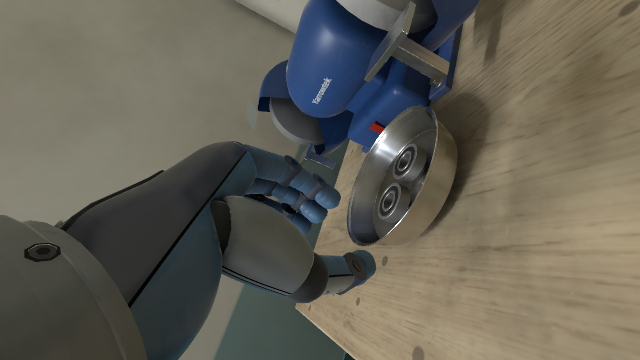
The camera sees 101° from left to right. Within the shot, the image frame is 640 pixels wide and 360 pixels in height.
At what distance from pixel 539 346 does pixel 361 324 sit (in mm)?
172

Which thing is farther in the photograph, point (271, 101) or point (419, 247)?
point (271, 101)

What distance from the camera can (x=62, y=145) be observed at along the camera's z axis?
1.630ft

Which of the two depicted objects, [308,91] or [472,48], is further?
[308,91]

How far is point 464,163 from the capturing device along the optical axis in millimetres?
224

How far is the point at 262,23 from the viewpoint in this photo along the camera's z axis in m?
0.707

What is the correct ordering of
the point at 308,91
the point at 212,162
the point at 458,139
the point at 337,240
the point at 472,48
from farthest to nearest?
the point at 337,240 → the point at 308,91 → the point at 472,48 → the point at 458,139 → the point at 212,162

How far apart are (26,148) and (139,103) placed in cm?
20.0

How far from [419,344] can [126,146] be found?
602mm

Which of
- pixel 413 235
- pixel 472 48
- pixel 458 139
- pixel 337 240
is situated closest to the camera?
pixel 413 235

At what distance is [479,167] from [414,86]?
14.7cm

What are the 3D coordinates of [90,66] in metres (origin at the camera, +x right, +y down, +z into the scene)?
(-0.477, -0.236, 0.548)

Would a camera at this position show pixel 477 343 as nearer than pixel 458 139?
Yes

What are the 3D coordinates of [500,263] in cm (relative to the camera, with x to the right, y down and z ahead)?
(10.9, 5.0, 15.8)

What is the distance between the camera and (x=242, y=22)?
2.259ft

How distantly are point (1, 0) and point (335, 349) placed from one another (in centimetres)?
98.2

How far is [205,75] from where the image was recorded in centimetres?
62.0

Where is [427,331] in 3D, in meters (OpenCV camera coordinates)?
(0.077, 0.108, 0.188)

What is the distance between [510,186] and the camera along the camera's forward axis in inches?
6.82

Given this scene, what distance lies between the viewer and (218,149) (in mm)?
102

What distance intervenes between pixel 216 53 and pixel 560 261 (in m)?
0.723

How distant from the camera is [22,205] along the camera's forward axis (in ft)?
1.497

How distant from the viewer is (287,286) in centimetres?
8.7
